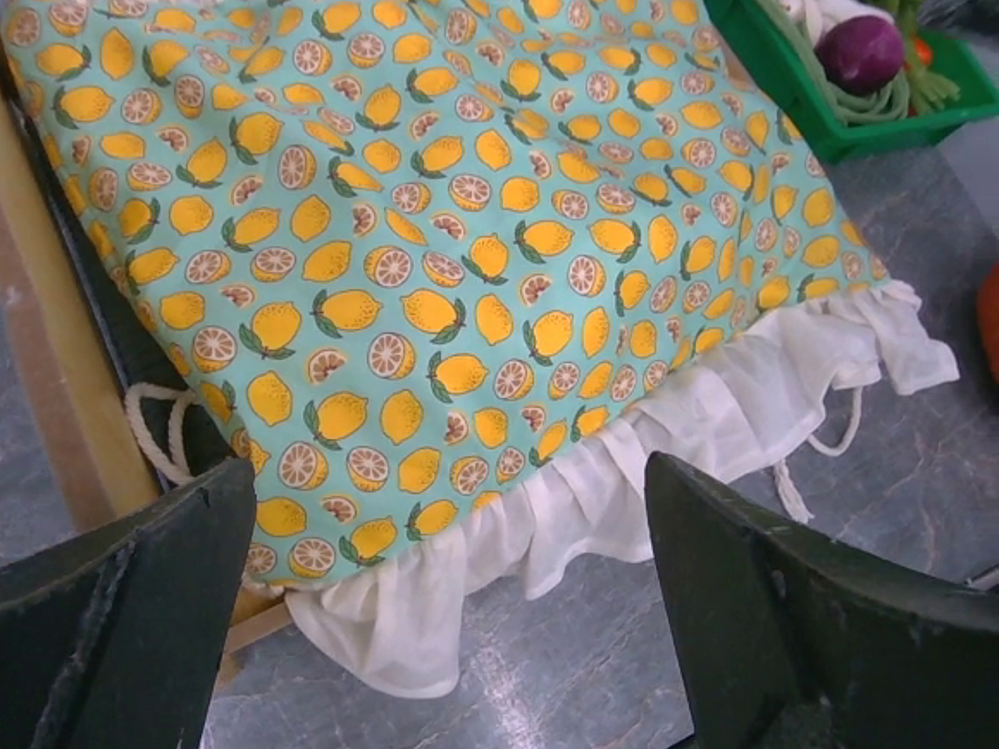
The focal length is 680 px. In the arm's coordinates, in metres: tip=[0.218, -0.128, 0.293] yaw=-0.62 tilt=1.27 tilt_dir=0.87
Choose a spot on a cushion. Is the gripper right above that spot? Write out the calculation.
Cushion: pixel (448, 264)
Where the gripper would land: (360, 570)
Offset right in the image ≈ 0.027 m
Offset up in the image ≈ 0.130 m
Image right, in the arm's axes = (cos(yaw), sin(yaw)) = (cos(-0.62), sin(-0.62)) = (0.814, -0.581)
Image up, in the arm's axes = (-sin(yaw), cos(yaw)) = (0.581, 0.814)
Move = offset right × image right + offset up × image up = 0.027 × (0.814, -0.581) + 0.130 × (0.581, 0.814) = (0.098, 0.090) m
Goal = tip + move = (0.218, -0.128) + (0.098, 0.090) = (0.316, -0.038) m
Distance to move = √(0.098² + 0.090²) = 0.133 m
Lined up (within 0.02 m)? 0.133 ≥ 0.02, so no
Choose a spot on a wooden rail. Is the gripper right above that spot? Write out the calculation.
Wooden rail: pixel (18, 264)
Where the gripper would land: (360, 570)
Offset right in the image ≈ -0.108 m
Offset up in the image ≈ 0.058 m
Image right, in the arm's axes = (cos(yaw), sin(yaw)) = (cos(-0.62), sin(-0.62)) = (0.814, -0.581)
Image up, in the arm's axes = (-sin(yaw), cos(yaw)) = (0.581, 0.814)
Move = offset right × image right + offset up × image up = -0.108 × (0.814, -0.581) + 0.058 × (0.581, 0.814) = (-0.054, 0.110) m
Goal = tip + move = (0.218, -0.128) + (-0.054, 0.110) = (0.164, -0.018) m
Distance to move = √((-0.054)² + 0.110²) = 0.123 m
Lined up (within 0.02 m)? 0.123 ≥ 0.02, so no
